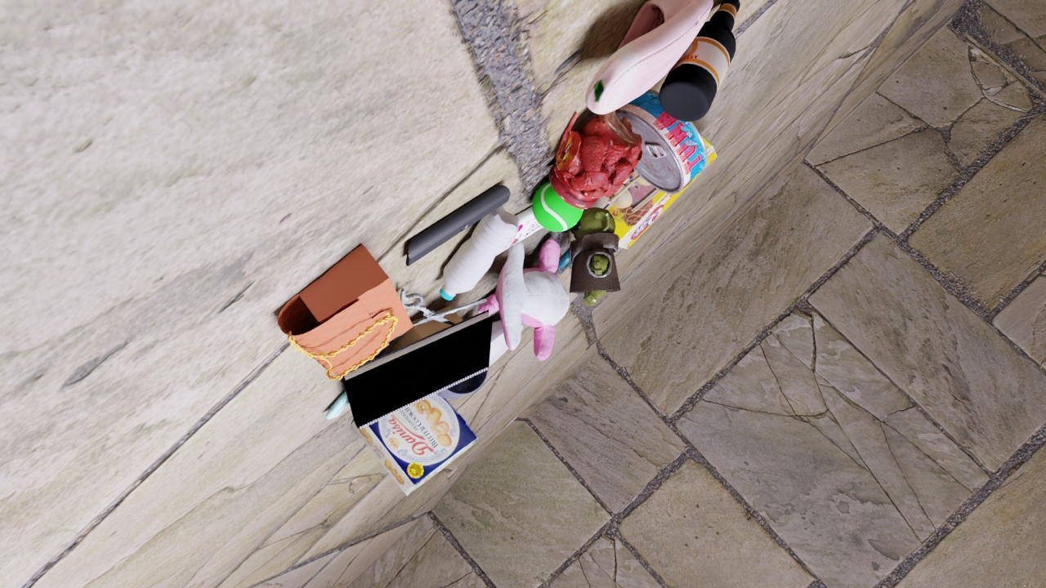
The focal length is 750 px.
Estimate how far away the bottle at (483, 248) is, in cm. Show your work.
Edges: (512, 214), (441, 296)
Real span: about 13.1 cm
Apparent span = sqrt((512 - 441)^2 + (296 - 214)^2) = 108 px
Distance = focal length * real span / apparent span = 750 * 13.1 / 108 = 91.0 cm
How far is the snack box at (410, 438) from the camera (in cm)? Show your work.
Edges: (382, 462), (454, 409)
Real span: about 14.2 cm
Apparent span = sqrt((454 - 382)^2 + (462 - 409)^2) = 89 px
Distance = focal length * real span / apparent span = 750 * 14.2 / 89 = 119.7 cm
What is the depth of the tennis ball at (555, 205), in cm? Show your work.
Edges: (535, 193), (574, 225)
Real span: about 6.6 cm
Apparent span = sqrt((574 - 535)^2 + (225 - 193)^2) = 50 px
Distance = focal length * real span / apparent span = 750 * 6.6 / 50 = 99.0 cm
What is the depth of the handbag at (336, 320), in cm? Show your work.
Edges: (296, 350), (388, 277)
Real span: about 12.2 cm
Apparent span = sqrt((388 - 296)^2 + (350 - 277)^2) = 117 px
Distance = focal length * real span / apparent span = 750 * 12.2 / 117 = 78.2 cm
